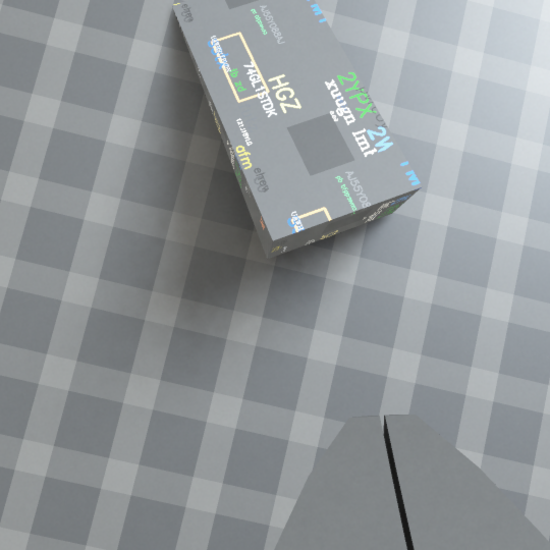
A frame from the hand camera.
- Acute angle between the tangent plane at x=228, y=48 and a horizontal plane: 23°
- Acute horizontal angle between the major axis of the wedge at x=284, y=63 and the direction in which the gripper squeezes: 72°
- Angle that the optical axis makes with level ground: 83°
